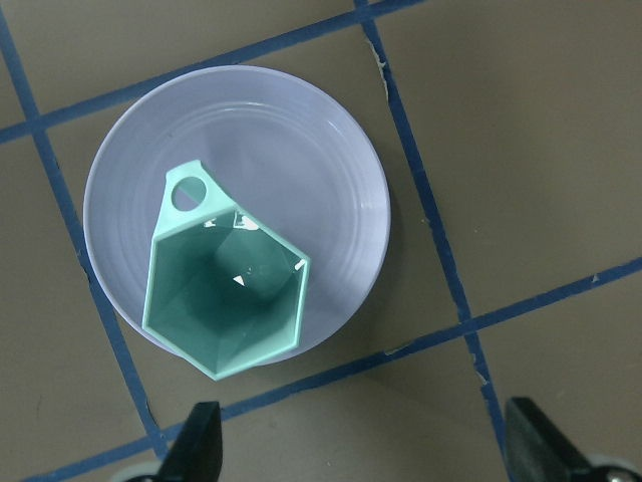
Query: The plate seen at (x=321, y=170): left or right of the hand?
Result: The answer is left.
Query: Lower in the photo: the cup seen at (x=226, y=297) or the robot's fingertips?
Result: The robot's fingertips are lower in the photo.
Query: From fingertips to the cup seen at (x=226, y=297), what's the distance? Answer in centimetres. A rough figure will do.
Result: roughly 19 cm
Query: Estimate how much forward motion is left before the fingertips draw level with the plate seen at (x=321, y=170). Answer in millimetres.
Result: About 180 mm, forward only.
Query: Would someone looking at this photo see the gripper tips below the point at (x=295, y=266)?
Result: Yes.
